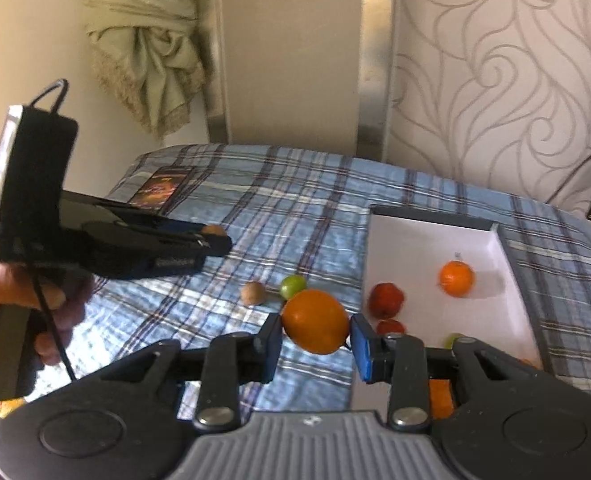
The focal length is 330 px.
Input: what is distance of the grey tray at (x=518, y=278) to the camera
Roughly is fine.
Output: 11 inches
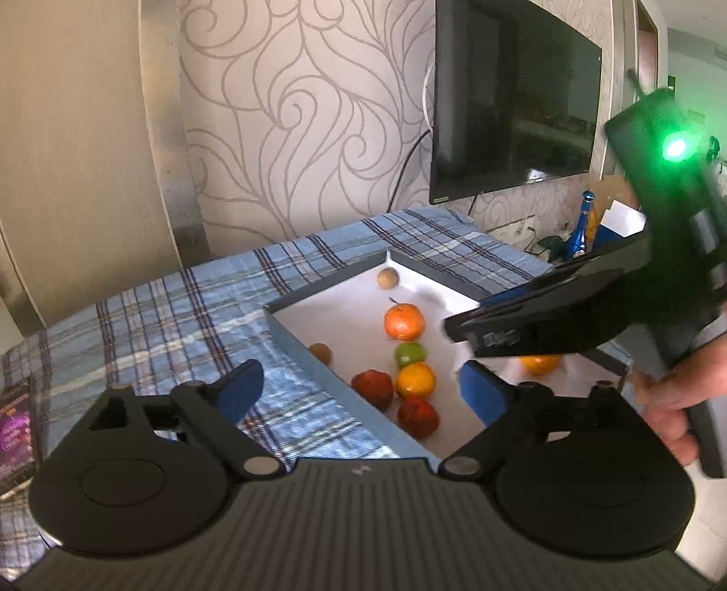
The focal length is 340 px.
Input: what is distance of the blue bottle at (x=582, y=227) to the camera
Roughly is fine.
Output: 43 inches
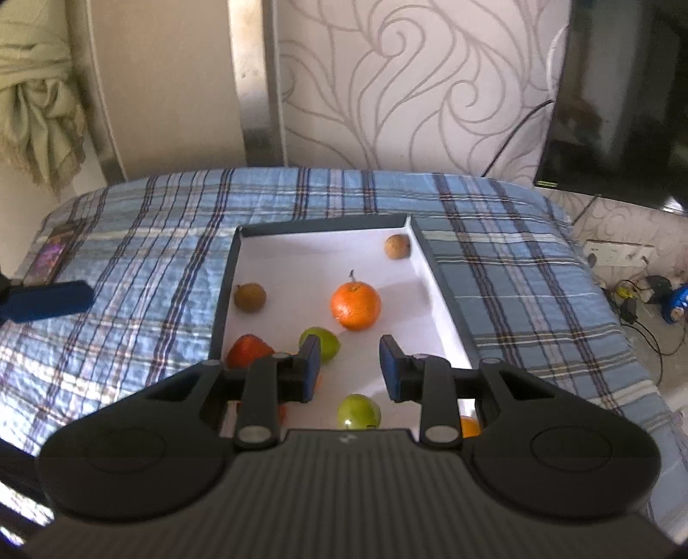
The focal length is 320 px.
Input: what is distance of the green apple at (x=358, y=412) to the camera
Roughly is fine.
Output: 7 inches
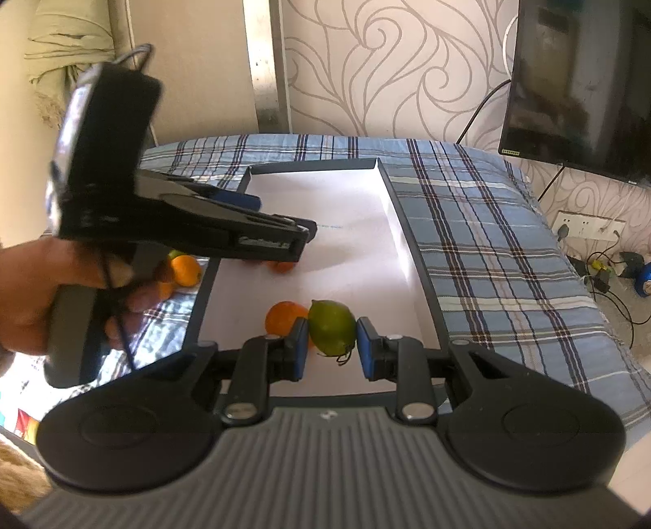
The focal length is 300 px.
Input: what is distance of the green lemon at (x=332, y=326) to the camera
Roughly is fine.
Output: 5 inches
